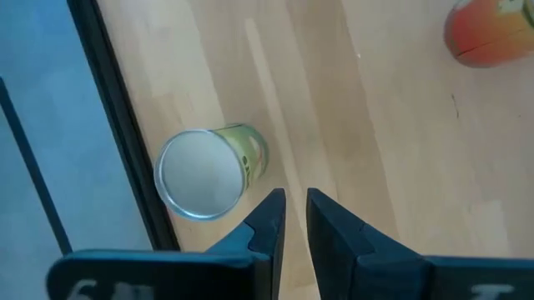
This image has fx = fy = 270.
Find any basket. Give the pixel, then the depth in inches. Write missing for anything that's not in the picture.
missing
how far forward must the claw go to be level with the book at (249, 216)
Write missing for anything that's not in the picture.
missing
